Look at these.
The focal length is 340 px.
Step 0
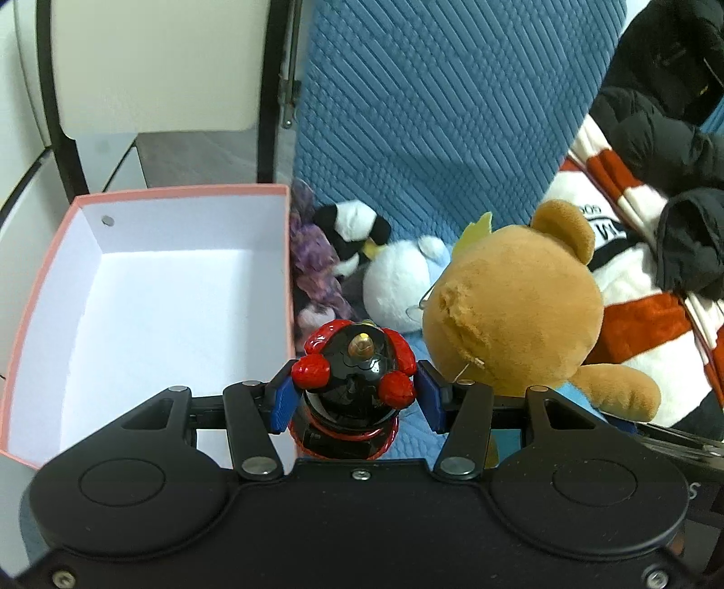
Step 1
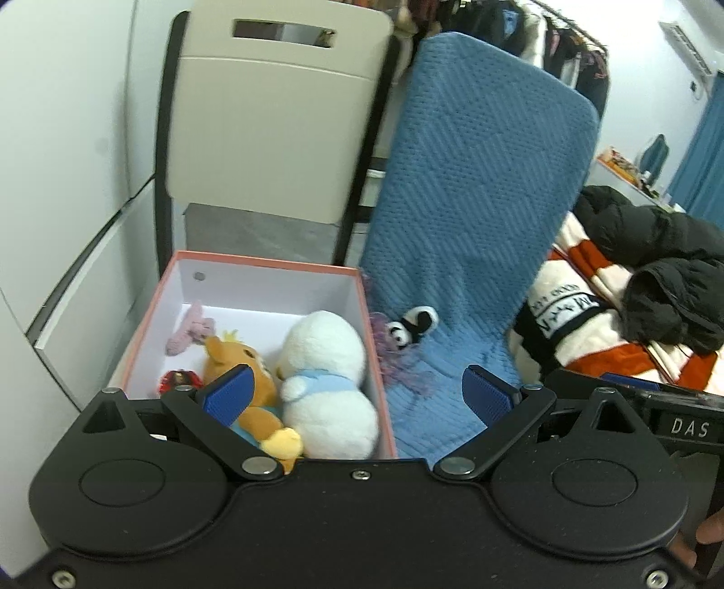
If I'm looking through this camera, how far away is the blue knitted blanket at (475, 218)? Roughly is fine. 55 cm
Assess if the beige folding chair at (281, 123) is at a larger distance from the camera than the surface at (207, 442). yes
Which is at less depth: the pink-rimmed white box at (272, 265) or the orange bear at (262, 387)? the orange bear
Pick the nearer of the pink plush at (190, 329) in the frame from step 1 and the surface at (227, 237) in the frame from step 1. the pink plush at (190, 329) in the frame from step 1
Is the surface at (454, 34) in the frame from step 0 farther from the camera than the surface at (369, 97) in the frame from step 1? no
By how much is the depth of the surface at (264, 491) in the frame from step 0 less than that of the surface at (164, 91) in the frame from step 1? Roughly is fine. 33 cm
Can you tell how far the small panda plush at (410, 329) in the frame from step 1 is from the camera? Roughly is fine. 60 cm
